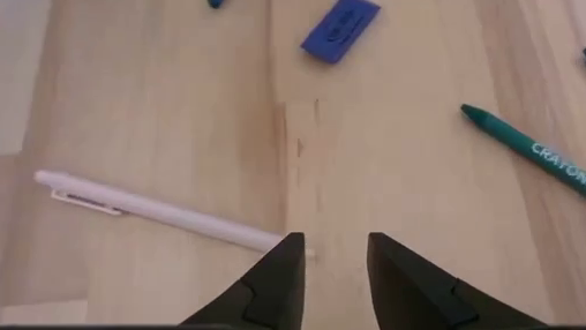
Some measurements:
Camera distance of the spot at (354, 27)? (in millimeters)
207 mm

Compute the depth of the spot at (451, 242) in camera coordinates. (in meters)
0.163 m

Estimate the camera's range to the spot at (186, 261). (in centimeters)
17.3 cm

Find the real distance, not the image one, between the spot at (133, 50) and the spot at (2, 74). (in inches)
3.1 in

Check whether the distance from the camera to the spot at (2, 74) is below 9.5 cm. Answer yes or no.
No

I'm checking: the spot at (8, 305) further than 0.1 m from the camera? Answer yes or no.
Yes

